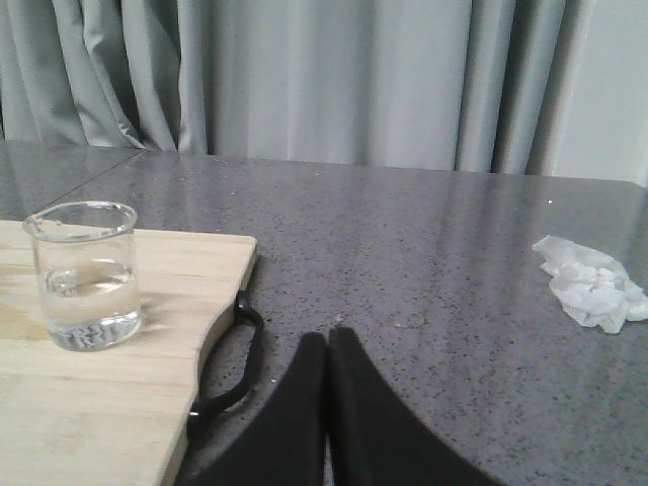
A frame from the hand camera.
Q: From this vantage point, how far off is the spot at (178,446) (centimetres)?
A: about 19.5 cm
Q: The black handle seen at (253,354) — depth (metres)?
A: about 0.255 m
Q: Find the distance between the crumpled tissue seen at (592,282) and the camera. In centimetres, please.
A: about 34.0 cm
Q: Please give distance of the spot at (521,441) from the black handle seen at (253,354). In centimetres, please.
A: about 13.3 cm
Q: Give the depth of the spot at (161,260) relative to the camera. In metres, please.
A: about 0.336 m
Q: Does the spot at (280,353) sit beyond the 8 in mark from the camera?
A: yes
